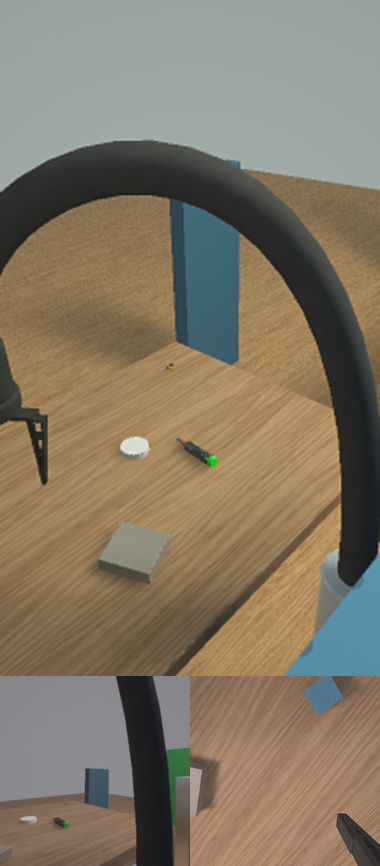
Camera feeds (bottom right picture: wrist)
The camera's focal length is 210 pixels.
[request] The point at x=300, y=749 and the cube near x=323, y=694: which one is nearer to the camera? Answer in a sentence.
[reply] Looking at the point at x=300, y=749 and the cube near x=323, y=694, what sits nearer the lens is the cube near x=323, y=694.
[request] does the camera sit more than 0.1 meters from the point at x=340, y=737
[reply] yes
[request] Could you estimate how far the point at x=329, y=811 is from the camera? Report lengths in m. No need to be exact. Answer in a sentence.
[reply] Seen from the camera, the point at x=329, y=811 lies at a depth of 0.31 meters.
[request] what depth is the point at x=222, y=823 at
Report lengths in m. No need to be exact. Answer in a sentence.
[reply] Seen from the camera, the point at x=222, y=823 lies at a depth of 0.31 meters.
